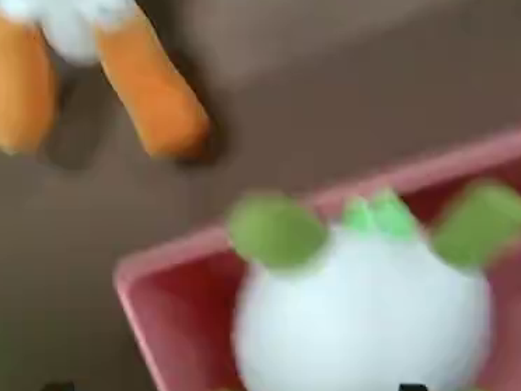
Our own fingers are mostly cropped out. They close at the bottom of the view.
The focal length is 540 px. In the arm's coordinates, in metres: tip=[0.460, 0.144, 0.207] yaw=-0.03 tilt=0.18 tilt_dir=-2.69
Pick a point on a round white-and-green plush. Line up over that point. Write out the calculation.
Round white-and-green plush: at (362, 335)
Going straight down, the gripper lands at: (275, 303)
Gap right in the picture ≈ 0.034 m
Gap up in the picture ≈ -0.009 m
Picture right, in the arm's axes = (cos(yaw), sin(yaw)) = (cos(-0.03), sin(-0.03)) = (1.000, -0.030)
Picture up, in the arm's axes = (-sin(yaw), cos(yaw)) = (0.030, 1.000)
Move = gap right * picture right + gap up * picture up = 0.034 * (1.000, -0.030) + (-0.009) * (0.030, 1.000) = (0.034, -0.010) m
New position = tip + move = (0.460, 0.144) + (0.034, -0.010) = (0.494, 0.134) m
Length of the move = sqrt(0.034^2 + (-0.010)^2) = 0.035 m
Lined up already (within 0.02 m)? 0.035 >= 0.02, so no
